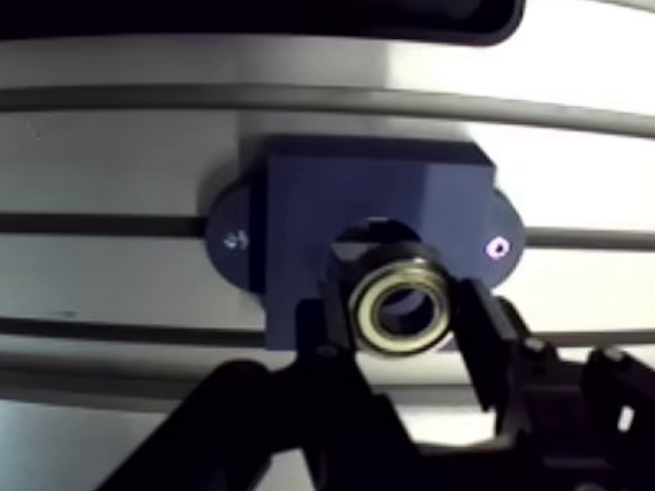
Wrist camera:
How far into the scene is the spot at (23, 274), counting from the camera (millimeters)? 234 mm
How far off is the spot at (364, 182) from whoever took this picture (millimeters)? 200 mm
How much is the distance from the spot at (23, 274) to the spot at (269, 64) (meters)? 0.130 m
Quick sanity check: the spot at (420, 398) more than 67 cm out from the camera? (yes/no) No
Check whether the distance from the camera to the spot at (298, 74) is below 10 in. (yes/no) Yes
